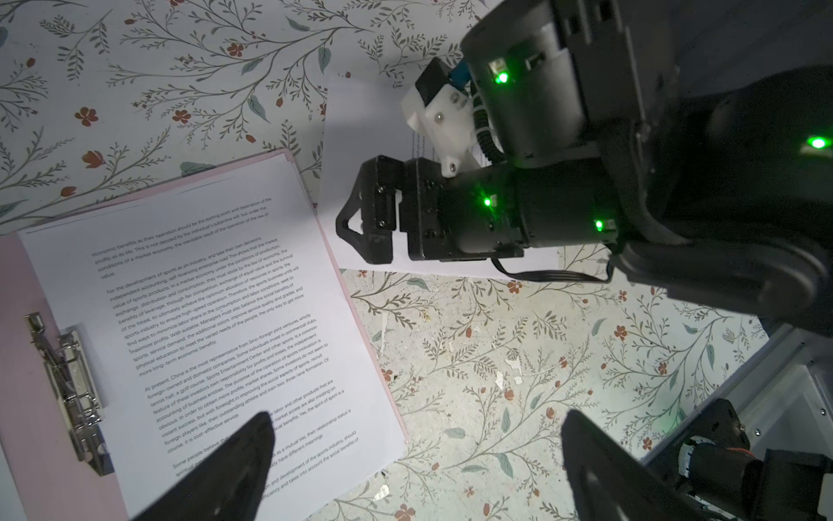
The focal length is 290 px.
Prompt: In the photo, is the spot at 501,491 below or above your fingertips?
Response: below

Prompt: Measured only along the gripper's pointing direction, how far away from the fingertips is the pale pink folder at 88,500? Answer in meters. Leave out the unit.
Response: 0.066

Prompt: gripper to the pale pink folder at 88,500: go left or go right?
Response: left

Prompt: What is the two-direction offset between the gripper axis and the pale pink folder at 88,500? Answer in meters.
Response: left by 0.253, down by 0.168

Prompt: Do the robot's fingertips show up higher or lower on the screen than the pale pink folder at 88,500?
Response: higher

